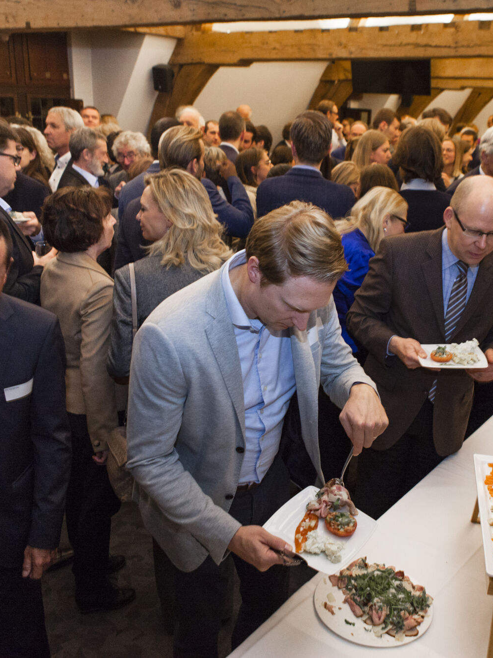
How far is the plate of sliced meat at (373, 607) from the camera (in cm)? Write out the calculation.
Edges: (314, 600), (433, 600)
Actual size: about 27.2 cm
Size in pixels = 433 - 314 = 119 px
Focal length: about 600 px
Distance from the camera = focal length * actual size / size in pixels = 600 * 27.2 / 119 = 137.1 cm
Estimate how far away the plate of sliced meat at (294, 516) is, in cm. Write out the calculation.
Edges: (288, 500), (355, 556)
Actual size: about 20.6 cm
Size in pixels = sqrt((355 - 288)^2 + (556 - 500)^2) = 87 px
Distance from the camera = focal length * actual size / size in pixels = 600 * 20.6 / 87 = 142.1 cm
